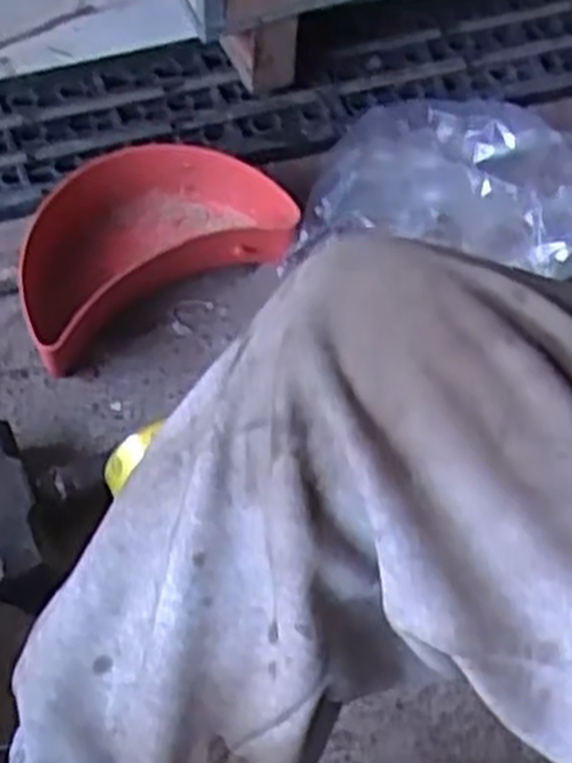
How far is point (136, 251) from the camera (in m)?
0.827
